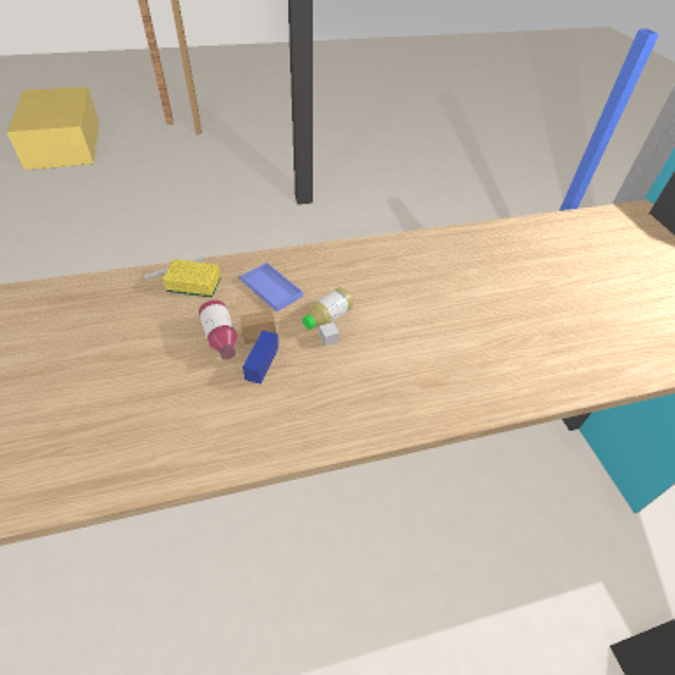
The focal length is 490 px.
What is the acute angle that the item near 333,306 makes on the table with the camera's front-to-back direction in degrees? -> 43
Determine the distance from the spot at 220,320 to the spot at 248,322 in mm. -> 57
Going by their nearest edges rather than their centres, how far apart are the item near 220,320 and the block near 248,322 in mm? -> 12
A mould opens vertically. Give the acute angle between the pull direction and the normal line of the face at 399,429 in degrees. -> 0
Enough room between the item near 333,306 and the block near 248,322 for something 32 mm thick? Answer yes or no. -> yes
